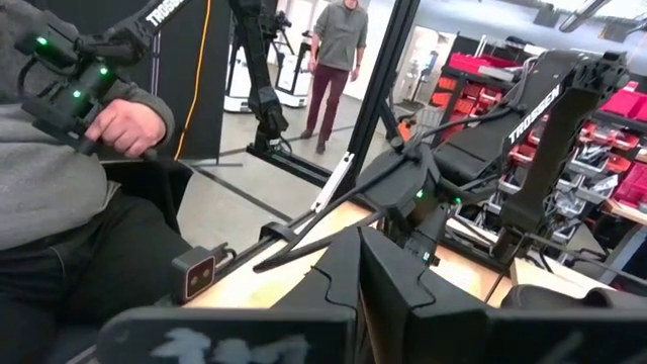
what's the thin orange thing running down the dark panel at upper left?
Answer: An orange cable
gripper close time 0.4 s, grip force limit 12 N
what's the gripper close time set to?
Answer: The gripper close time is set to 0.4 s.
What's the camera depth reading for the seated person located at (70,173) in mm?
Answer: Depth: 530 millimetres.
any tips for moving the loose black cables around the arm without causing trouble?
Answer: Move them gently and keep slack away from the arm's joints so they don't get snagged or pulled loose.
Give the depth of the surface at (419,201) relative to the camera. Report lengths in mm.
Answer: I'd estimate 323 millimetres.
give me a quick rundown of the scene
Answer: It's a robotics workspace seen from a wrist or gripper camera, with black robot arms mounted around a light wood surface. Someone in a grey top at the left is holding a black device with green lights, and another person stands further back. Shelves full of red bins and trays fill the right side.
